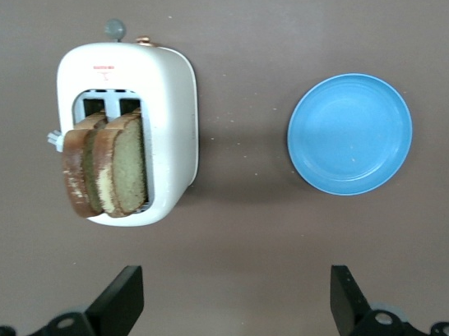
<question>What is the two-direction offset between the gripper axis and the white toaster located at (173, 131)?</question>
<answer>0.091 m left and 0.066 m up.</answer>
<question>Looking at this frame, how far are the fingertips from the blue plate located at (350, 133)?</question>
<answer>0.408 m.</answer>
<question>Would the white toaster located at (173, 131) remain out ahead of the end effector after it moves 0.09 m forward? Write 1 for yes and 0 for no.</question>
<answer>1</answer>
